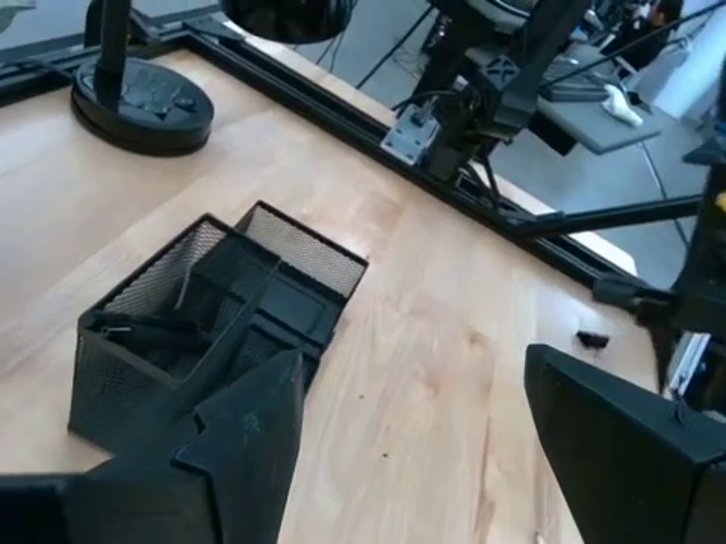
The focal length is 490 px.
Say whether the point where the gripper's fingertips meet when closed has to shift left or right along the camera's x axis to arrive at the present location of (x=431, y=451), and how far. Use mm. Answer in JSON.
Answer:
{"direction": "right", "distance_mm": 40}

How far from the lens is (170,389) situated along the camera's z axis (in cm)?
20.4

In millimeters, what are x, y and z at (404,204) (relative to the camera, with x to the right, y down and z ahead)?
(51, -82, 600)

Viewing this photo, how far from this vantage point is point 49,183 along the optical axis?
383 mm

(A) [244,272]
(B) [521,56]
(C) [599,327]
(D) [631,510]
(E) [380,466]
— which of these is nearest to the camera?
(D) [631,510]

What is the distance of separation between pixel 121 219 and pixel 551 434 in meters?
0.381

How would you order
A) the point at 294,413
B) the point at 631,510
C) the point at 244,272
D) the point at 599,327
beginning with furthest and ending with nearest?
the point at 599,327, the point at 244,272, the point at 294,413, the point at 631,510

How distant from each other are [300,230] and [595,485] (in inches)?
13.29

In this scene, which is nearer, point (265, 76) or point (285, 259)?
point (285, 259)

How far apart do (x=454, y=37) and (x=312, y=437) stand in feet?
3.212

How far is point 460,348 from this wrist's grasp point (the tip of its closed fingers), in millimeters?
363

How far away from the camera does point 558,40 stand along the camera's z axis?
0.522 m

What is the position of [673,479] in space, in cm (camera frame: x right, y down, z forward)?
(4.0, 2.7, 6.1)

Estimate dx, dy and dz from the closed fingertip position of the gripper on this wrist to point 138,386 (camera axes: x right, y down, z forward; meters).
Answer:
(-0.109, 0.030, 0.104)

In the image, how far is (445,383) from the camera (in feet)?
1.372

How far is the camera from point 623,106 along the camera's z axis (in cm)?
120.4

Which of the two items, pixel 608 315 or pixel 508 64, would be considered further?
pixel 608 315

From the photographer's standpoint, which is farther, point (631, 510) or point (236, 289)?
point (236, 289)

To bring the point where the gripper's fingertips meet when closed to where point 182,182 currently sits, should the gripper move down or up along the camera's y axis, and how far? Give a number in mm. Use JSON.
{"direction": "up", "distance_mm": 103}

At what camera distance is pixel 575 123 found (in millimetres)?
1007

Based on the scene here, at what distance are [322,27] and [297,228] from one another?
0.697ft

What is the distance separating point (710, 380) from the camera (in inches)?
26.06

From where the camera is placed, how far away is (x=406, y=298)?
0.475 m

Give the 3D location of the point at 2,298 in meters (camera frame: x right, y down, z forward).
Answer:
(-0.225, 0.017, 0.304)

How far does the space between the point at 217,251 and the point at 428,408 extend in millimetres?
210

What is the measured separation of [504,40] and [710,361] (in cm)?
73.9

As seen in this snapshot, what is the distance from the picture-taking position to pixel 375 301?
454 millimetres
